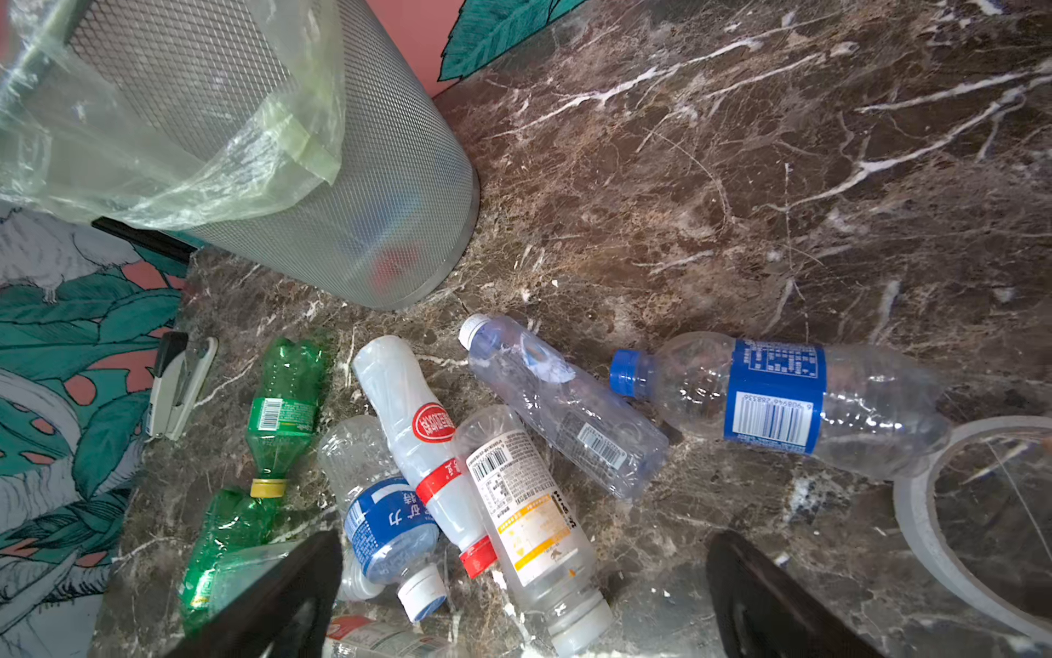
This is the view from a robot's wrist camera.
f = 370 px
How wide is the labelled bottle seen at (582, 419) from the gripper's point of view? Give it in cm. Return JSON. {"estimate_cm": 5.0}
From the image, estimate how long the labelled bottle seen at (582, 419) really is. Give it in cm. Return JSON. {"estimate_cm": 18.4}
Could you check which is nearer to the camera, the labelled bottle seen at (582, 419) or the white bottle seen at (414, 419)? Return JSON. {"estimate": "labelled bottle"}
